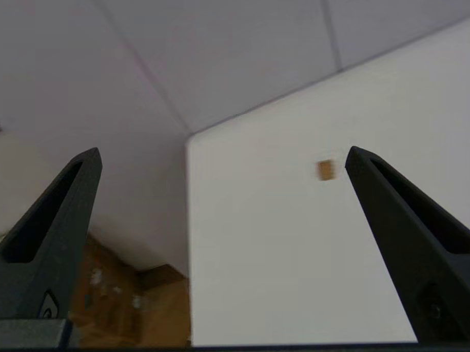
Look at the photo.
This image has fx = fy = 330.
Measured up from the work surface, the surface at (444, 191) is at zero centimetres.
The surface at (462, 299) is forty-four centimetres above the work surface.
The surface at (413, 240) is forty-three centimetres above the work surface.
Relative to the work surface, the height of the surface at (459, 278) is forty-four centimetres.
